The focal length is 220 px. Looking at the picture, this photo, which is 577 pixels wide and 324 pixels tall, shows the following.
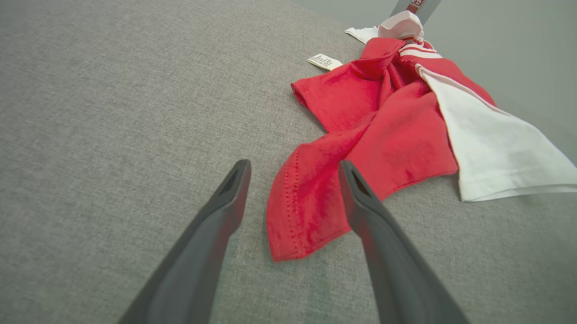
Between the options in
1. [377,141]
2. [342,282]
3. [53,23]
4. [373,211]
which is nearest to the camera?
[373,211]

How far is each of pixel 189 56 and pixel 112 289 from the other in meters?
0.17

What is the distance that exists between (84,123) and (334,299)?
0.568ft

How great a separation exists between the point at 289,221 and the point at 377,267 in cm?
5.0

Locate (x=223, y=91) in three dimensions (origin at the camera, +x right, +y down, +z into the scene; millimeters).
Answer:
(-49, -49, 166)

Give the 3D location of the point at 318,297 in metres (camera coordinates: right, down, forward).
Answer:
(0.016, 0.074, 0.113)

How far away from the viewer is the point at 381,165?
142 millimetres

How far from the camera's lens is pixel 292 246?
10.5 cm

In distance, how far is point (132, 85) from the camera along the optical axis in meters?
0.15

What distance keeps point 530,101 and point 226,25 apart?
1026 mm

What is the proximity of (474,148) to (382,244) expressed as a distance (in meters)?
0.18

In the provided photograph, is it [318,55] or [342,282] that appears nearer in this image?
[342,282]

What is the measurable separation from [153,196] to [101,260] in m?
0.04

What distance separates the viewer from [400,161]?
149 millimetres

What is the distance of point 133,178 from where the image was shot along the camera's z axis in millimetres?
117

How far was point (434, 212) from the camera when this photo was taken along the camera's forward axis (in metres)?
0.16

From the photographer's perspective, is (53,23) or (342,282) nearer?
(342,282)

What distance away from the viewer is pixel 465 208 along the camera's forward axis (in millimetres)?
166

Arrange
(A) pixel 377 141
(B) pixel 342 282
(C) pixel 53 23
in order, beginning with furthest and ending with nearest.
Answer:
(C) pixel 53 23 > (A) pixel 377 141 > (B) pixel 342 282

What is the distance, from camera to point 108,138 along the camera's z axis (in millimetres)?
124

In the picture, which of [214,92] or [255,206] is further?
[214,92]

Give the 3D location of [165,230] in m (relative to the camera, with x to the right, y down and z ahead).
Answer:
(-0.062, 0.038, 0.110)

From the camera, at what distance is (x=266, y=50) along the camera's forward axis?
21.4 centimetres
